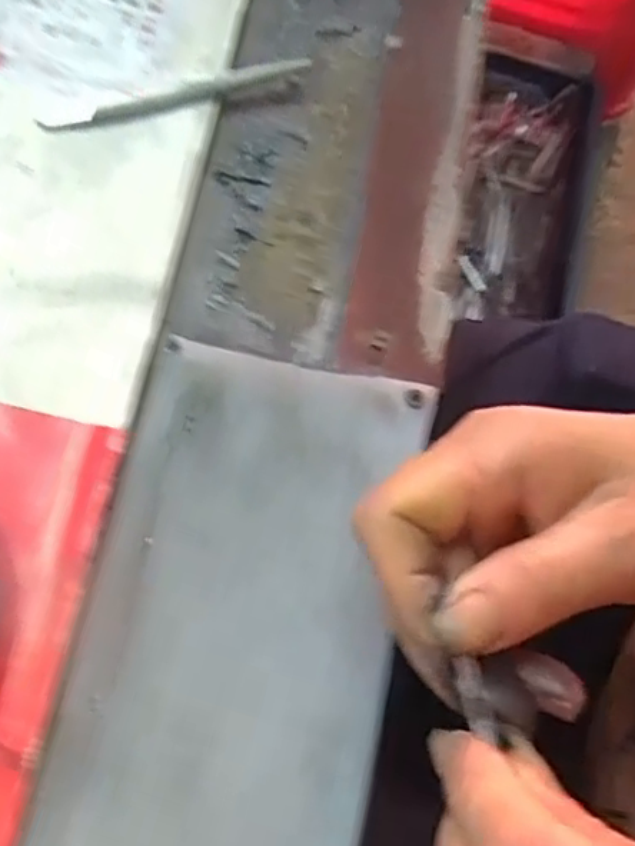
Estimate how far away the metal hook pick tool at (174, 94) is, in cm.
31.1
